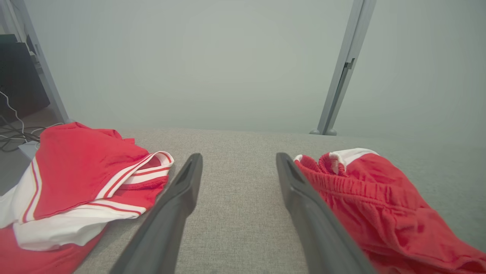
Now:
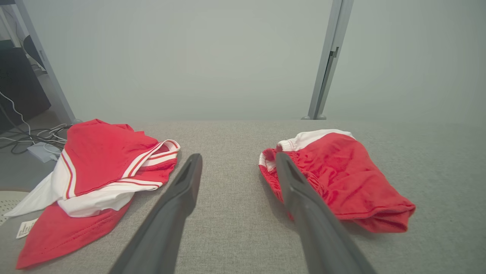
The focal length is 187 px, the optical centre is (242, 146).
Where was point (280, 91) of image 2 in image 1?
[289, 101]
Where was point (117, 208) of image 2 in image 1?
[81, 243]
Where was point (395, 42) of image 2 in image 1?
[414, 56]
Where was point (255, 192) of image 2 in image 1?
[264, 228]
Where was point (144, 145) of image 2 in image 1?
[130, 157]
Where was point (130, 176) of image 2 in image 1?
[106, 196]
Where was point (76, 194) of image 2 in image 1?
[36, 217]
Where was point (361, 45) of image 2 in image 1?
[378, 57]
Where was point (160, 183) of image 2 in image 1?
[143, 209]
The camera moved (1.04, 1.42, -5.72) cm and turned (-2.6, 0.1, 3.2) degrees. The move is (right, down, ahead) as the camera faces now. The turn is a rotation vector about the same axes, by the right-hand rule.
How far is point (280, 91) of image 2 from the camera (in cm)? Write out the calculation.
Same point in image 1: (289, 101)
Lens distortion: small
With the camera's turn undone = (289, 101) rotated by (2.6, -0.1, -3.2) degrees = (286, 89)
Shift in x = 286 − 280 = 6 px, too small to triangulate
Estimated depth ≈ 73.1 cm
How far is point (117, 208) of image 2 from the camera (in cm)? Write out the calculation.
Same point in image 1: (81, 243)
Lens distortion: too large to triangulate
Estimated depth ≈ 23.0 cm
